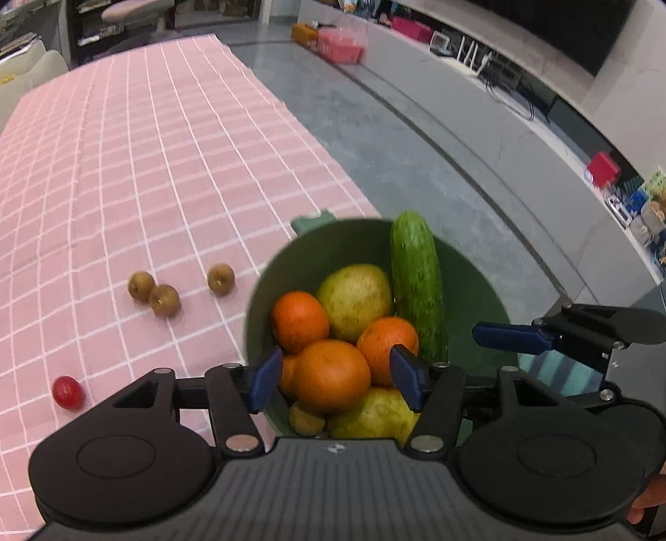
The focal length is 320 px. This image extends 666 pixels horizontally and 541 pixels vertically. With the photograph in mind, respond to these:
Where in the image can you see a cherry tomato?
(67, 392)

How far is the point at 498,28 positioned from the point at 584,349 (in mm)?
1774

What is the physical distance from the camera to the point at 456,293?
0.836ft

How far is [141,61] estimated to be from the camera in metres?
0.53

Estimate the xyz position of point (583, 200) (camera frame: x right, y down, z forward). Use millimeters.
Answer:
(1009, -287, 945)

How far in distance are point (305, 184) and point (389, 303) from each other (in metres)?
0.20

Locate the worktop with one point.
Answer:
[144,164]

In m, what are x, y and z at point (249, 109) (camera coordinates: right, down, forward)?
(-0.134, -0.259, 0.445)

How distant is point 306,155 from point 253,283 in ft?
0.68

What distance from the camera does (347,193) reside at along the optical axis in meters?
0.37

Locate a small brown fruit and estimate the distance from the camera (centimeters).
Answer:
(307, 419), 18.5 centimeters

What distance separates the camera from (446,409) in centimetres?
7.1

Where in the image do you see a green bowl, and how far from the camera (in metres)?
(473, 291), 0.243 metres

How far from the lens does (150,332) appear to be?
233 millimetres

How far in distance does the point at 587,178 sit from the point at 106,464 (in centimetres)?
147.9

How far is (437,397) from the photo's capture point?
0.08m

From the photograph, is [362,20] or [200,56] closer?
[200,56]

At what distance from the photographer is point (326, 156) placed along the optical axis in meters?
0.41

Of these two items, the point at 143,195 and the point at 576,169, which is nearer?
the point at 143,195

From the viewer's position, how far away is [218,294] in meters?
0.27

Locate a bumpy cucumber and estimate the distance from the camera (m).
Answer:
(419,286), 0.216 m

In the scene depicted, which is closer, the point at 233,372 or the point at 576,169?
the point at 233,372
